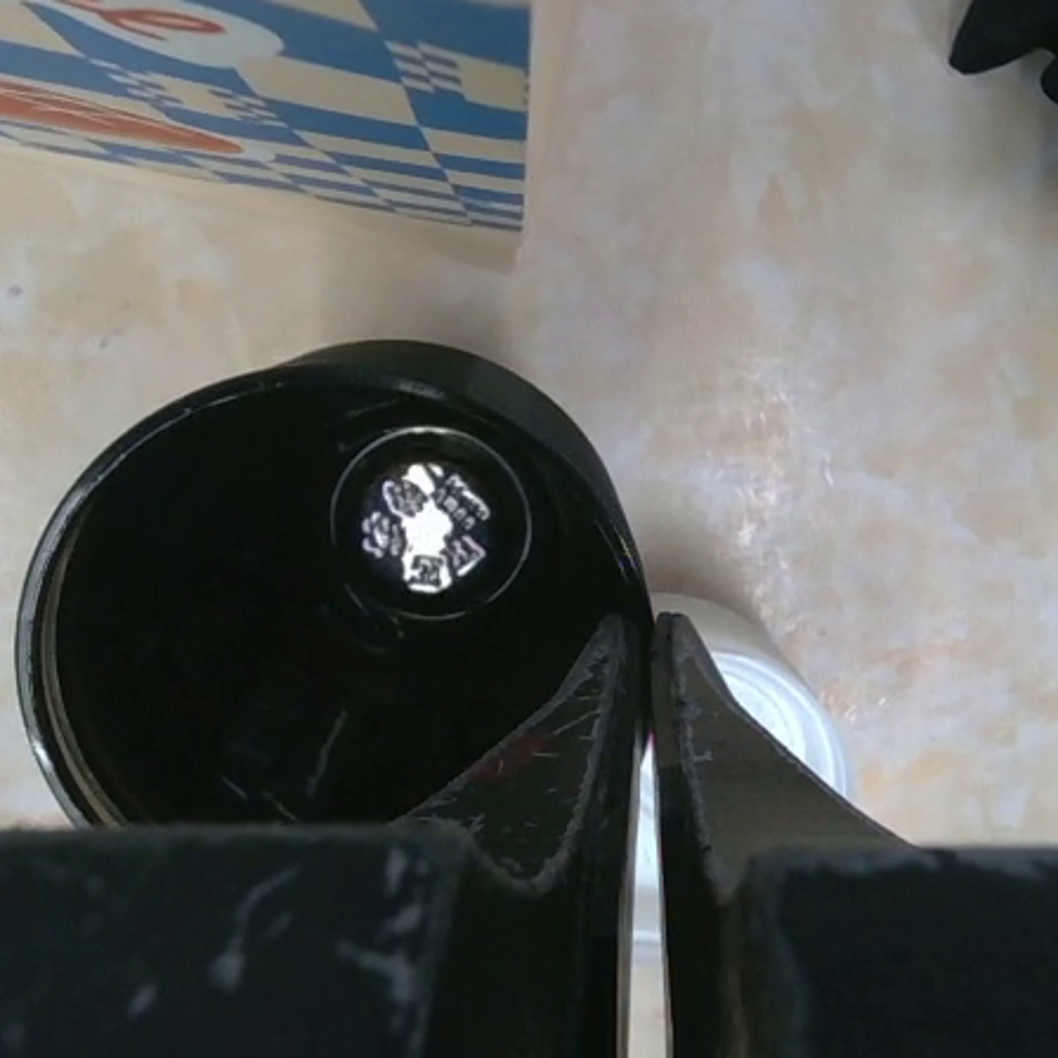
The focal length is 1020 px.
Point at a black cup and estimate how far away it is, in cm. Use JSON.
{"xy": [338, 563], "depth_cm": 21.2}
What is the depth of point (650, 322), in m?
0.29
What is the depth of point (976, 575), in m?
0.32
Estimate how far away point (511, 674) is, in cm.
20.8
